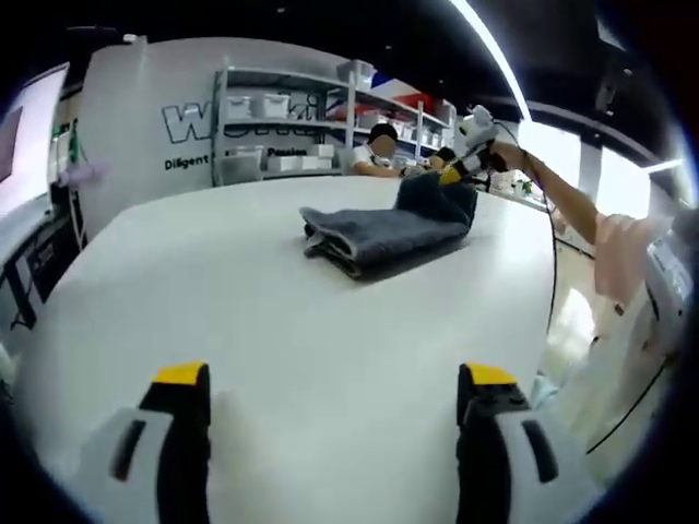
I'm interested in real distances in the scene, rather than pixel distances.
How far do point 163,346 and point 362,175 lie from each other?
5.439ft

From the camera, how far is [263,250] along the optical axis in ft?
1.017

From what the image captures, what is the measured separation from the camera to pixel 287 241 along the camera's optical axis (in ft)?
1.124

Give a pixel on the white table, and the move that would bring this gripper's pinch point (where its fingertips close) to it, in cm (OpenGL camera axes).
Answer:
[218,283], offset (-13.6, 2.7, -10.4)

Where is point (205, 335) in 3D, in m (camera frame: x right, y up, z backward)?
(-0.113, -0.060, -0.158)

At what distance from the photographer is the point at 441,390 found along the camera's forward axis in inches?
5.00

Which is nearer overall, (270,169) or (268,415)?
(268,415)

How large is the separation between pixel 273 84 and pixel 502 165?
2787 mm

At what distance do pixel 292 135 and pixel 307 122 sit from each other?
637 millimetres

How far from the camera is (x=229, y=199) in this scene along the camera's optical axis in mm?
642

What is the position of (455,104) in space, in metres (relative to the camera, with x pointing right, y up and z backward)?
(2.644, 3.722, -3.959)

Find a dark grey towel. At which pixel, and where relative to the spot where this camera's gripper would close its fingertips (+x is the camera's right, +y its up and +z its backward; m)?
[377, 234], offset (0.045, 0.087, -0.164)

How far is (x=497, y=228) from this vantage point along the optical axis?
1.719 ft

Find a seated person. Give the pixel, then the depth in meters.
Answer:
(380, 153), 1.777 meters

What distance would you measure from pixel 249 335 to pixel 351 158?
176.0cm

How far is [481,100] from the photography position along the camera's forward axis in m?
3.652

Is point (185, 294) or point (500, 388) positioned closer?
point (500, 388)

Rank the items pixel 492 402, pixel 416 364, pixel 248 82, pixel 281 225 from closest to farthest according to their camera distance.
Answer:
pixel 492 402 < pixel 416 364 < pixel 281 225 < pixel 248 82

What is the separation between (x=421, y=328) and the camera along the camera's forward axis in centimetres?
18.6

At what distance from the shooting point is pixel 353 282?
9.80 inches
